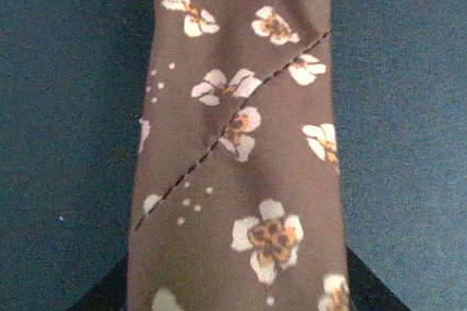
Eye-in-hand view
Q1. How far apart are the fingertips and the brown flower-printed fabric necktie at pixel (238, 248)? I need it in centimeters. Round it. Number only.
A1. 4

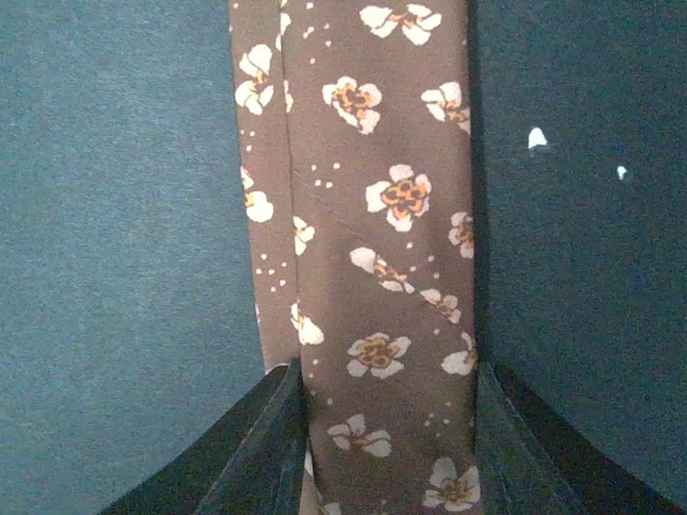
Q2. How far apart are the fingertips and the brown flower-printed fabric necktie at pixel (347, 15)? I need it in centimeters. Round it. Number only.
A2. 7

